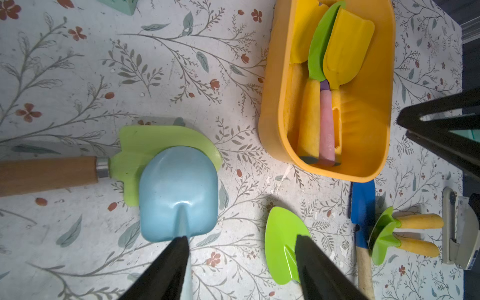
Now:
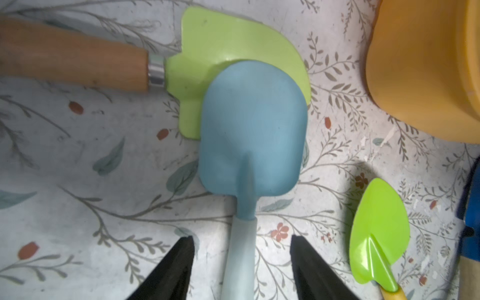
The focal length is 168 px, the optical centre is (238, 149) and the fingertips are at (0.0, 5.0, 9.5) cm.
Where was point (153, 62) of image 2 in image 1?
[100, 164]
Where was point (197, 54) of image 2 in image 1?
[133, 150]
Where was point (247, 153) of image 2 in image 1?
[177, 209]
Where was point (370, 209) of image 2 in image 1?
[277, 227]
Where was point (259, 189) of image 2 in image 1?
[190, 232]
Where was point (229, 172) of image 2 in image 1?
[167, 223]
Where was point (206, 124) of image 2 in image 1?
[144, 195]
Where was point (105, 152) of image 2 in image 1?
[66, 229]
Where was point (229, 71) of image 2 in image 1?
[159, 157]
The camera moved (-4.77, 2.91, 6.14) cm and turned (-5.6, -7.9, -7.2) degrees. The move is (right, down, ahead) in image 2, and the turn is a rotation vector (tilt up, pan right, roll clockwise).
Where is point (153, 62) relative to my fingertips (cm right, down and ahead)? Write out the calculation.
Same point in image 1: (100, 164)
Lens distortion: small, but non-square pixels can throw off triangulation
Estimated depth ≈ 9.1 cm
Right of the camera ≈ -4.6 cm
Down from the camera ≈ -4.4 cm
Offset = (right, down, depth) - fingertips = (-4.6, -4.4, 9.1) - (0.0, 5.0, 9.5) = (-4.6, -9.4, -0.4) cm
Would closing now pinch that exact spot? no
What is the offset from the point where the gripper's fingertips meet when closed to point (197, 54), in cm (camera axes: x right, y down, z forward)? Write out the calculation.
Same point in image 1: (133, 150)
Lens distortion: small, but non-square pixels can throw off triangulation
Estimated depth ≈ 10.4 cm
Right of the camera ≈ -2.6 cm
Down from the camera ≈ -5.5 cm
Offset = (right, down, depth) - fingertips = (-2.6, -5.5, 10.4) - (0.0, 5.0, 9.5) = (-2.6, -10.5, 0.9) cm
Would closing now pinch that exact spot? no
